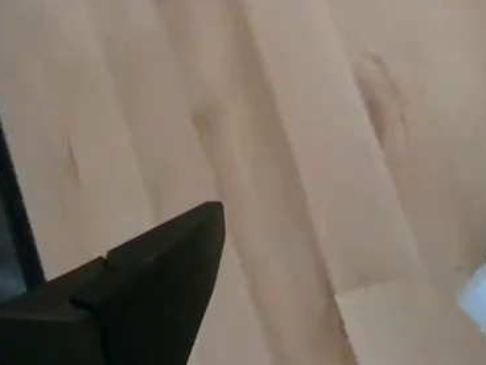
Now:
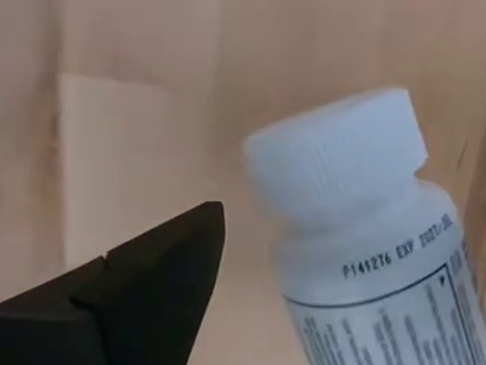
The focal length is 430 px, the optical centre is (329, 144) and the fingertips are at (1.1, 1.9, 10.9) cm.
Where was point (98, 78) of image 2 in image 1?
[356, 289]
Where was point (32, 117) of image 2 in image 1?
[327, 330]
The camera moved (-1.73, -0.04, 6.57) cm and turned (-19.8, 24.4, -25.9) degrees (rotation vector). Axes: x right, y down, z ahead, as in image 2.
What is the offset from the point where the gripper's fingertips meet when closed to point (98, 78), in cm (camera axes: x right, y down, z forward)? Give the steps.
In image 1: (356, 289)
Lens distortion: small
Corrected for the turn = (356, 289) rotated by (19.8, -24.4, 25.9) degrees = (137, 98)
Parallax in x = 137 - 98 = 39 px
Pixels from centre = 137 - 329 = -192 px
Depth = (focal length × move right - pixels from centre × move ahead) / parallax = (430 × (-1.73) - (-192) × 6.57) / 39 = (-743.9 - (-1261.44)) / 39 = 517.54 / 39 = 13.3 cm
Right of the camera = (x - centre x) × depth / focal length = (98 - 329) × 13.3 / 430 = -7.1 cm
Down from the camera = (y - centre y) × depth / focal length = (78 - 144) × 13.3 / 430 = -2.0 cm
Offset = (right, down, depth) - fingertips = (-7.1, -2.0, 13.3) - (1.1, 1.9, 10.9) = (-8.2, -3.9, 2.4) cm
Between the fingers? no
